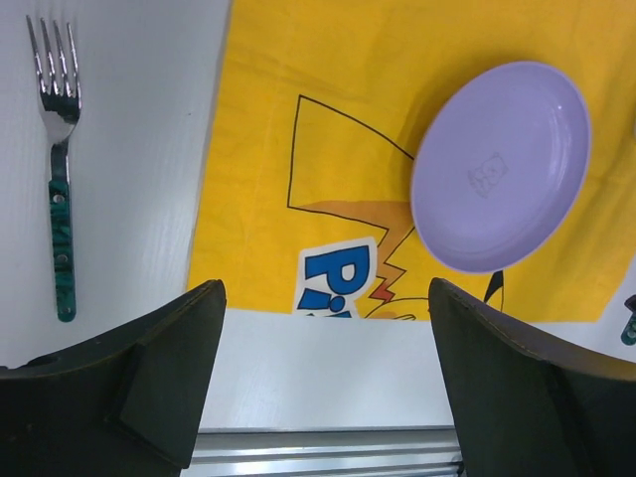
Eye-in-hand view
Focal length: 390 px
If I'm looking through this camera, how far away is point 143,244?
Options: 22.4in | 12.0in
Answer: 12.0in
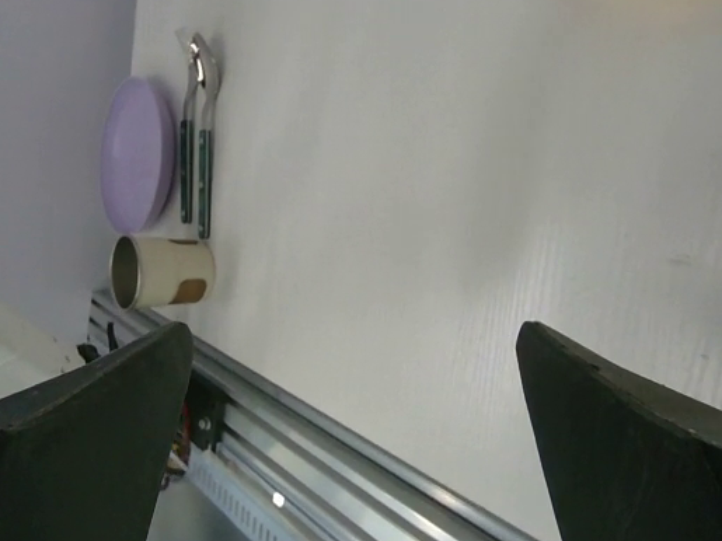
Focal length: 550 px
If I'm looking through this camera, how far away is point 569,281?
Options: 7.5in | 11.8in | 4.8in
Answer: 11.8in
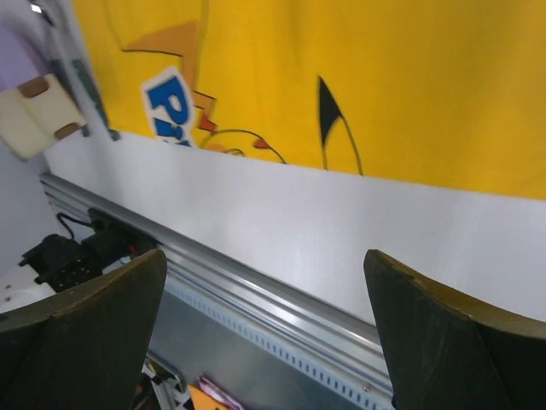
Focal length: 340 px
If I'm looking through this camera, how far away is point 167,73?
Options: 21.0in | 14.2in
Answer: 14.2in
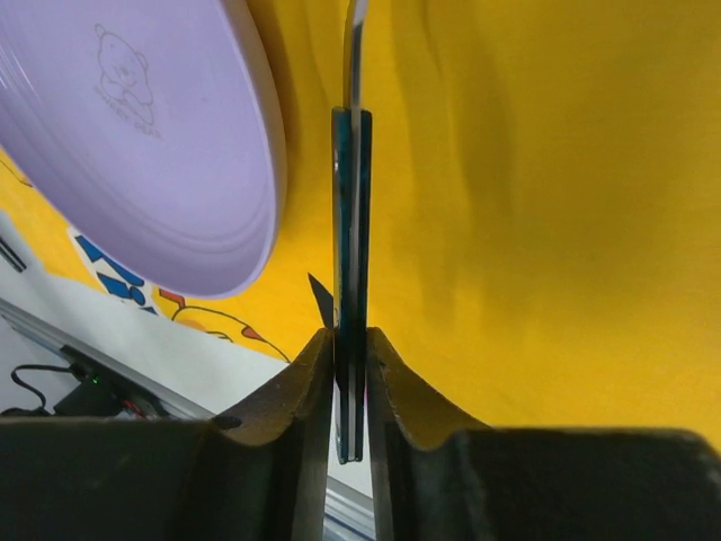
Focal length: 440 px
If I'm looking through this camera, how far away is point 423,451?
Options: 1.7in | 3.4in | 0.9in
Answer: 1.7in
